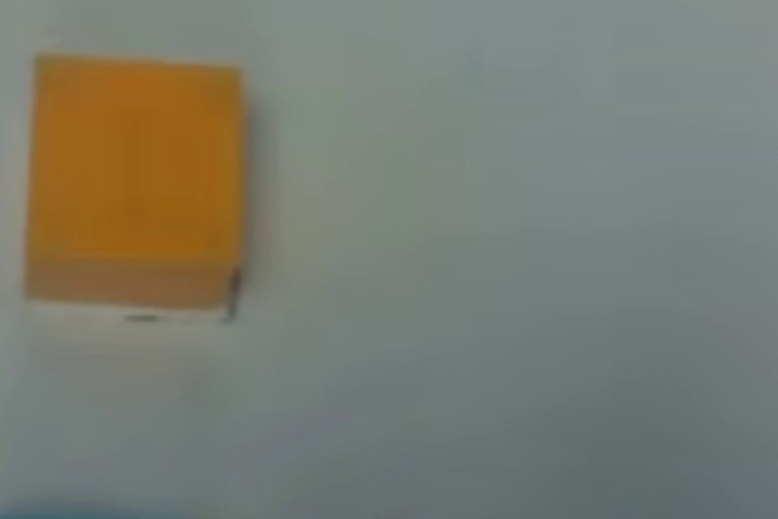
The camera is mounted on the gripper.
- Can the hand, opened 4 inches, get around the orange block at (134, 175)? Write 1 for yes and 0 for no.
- 1
